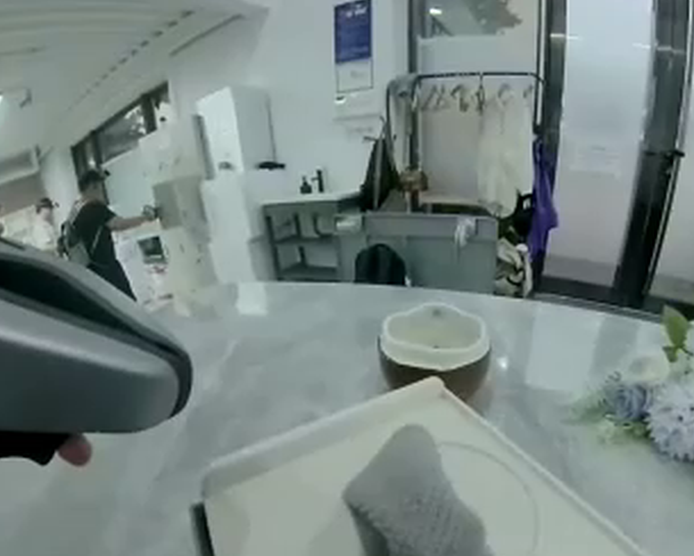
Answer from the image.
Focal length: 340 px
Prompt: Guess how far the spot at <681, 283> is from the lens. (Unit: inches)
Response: approx. 71.6 in

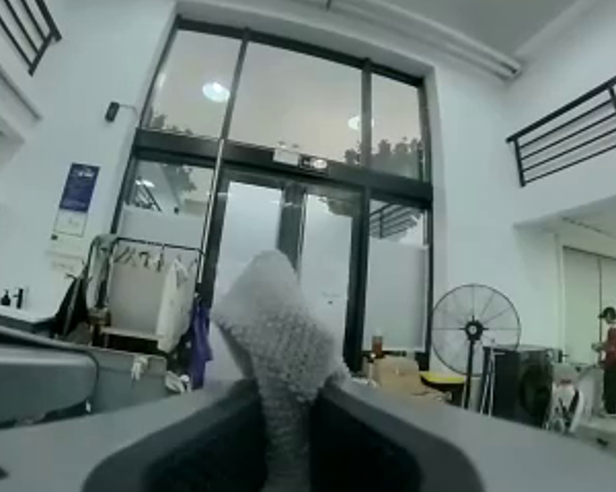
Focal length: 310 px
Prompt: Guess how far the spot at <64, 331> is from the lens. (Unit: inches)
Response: approx. 77.6 in

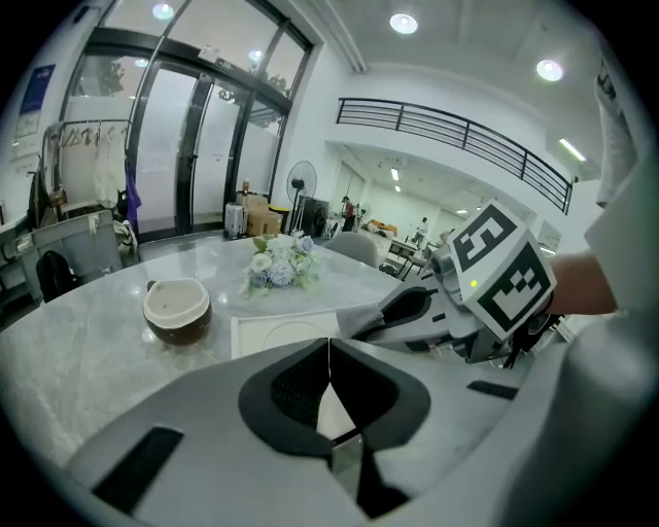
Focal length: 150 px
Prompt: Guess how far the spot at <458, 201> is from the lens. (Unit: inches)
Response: approx. 150.9 in

